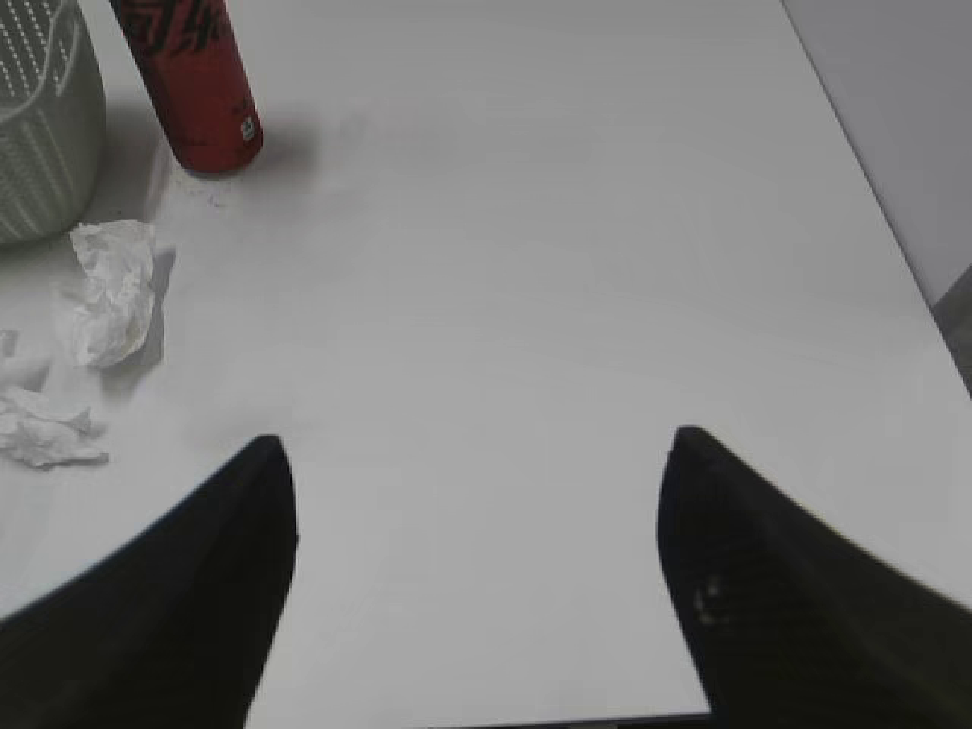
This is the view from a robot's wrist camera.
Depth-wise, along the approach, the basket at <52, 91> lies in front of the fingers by 12.1 inches.
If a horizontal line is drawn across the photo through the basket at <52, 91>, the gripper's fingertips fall below it.
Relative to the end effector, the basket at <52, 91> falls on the left.
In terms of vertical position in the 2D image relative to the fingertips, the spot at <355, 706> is further down.
